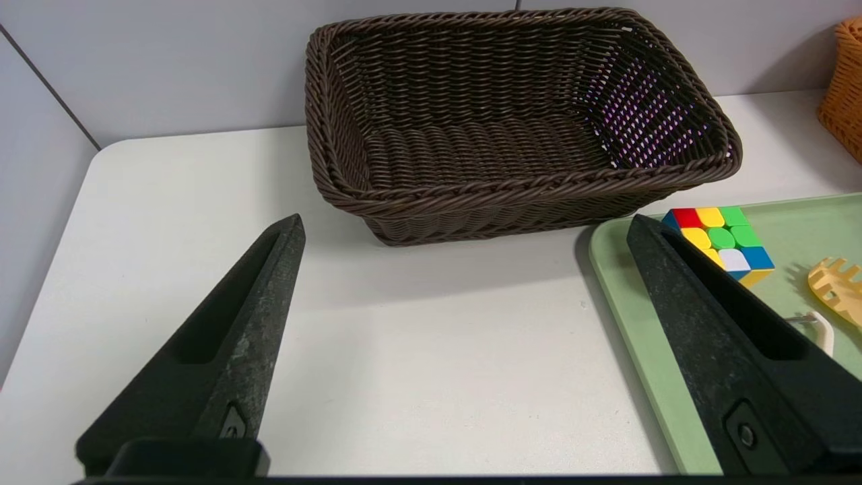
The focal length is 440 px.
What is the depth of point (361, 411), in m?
0.29
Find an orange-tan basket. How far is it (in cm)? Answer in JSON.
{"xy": [839, 112], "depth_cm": 44.9}
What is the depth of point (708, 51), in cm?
44.2
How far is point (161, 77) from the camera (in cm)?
37.9
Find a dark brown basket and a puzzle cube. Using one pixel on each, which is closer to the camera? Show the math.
Dark brown basket: pixel (507, 122), depth ≈ 43.8 cm
Puzzle cube: pixel (716, 230), depth ≈ 31.0 cm
Depths: 31.0 < 43.8
Answer: puzzle cube
